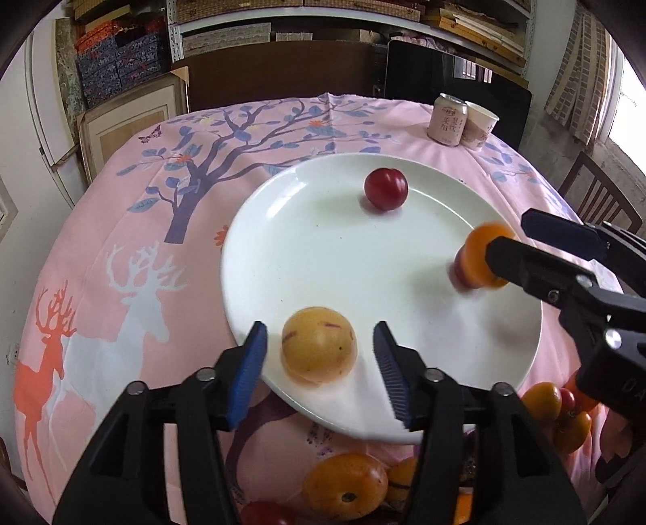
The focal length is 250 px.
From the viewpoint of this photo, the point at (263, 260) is 175 mm away.
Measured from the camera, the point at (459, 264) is 172 mm away.
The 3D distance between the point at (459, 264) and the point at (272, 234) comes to 149 mm.
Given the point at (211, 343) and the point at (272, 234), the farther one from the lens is the point at (272, 234).
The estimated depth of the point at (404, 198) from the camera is 212 mm.
